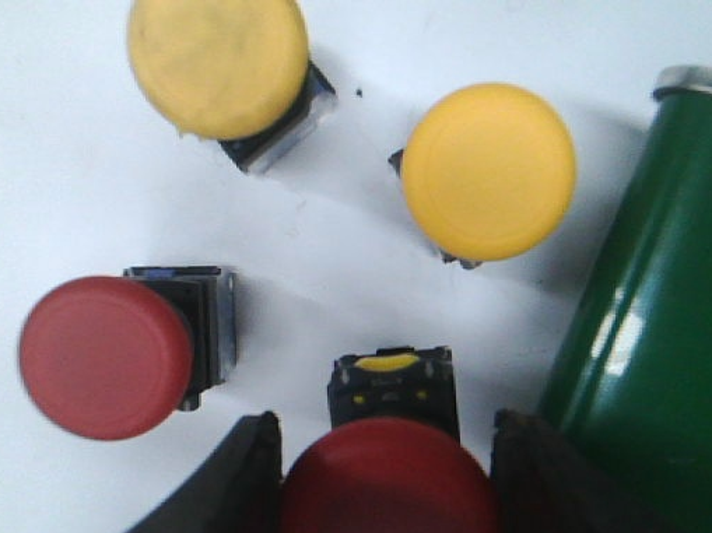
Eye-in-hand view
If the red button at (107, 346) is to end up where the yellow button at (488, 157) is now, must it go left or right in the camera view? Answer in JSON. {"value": "right"}
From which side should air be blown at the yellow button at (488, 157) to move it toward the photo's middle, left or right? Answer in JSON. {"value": "right"}
